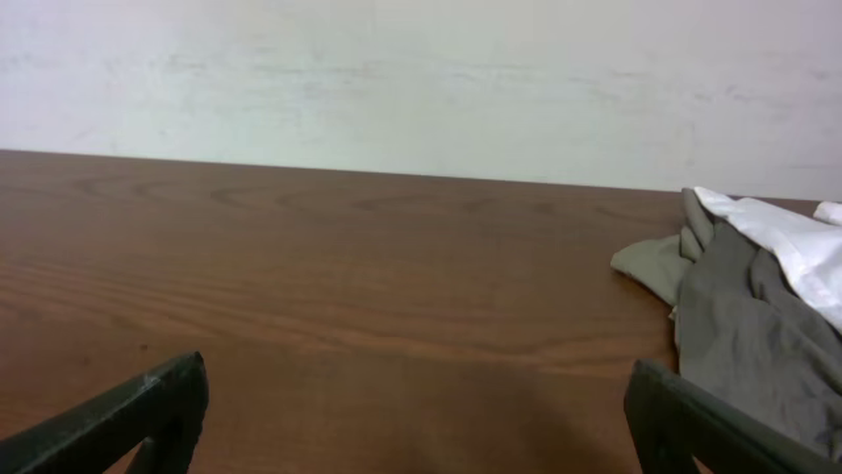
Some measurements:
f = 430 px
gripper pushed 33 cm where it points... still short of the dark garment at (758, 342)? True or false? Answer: False.
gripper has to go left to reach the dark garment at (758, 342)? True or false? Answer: False.
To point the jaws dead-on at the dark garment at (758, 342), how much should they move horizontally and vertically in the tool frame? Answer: Right: 23.8 cm / down: 12.0 cm.
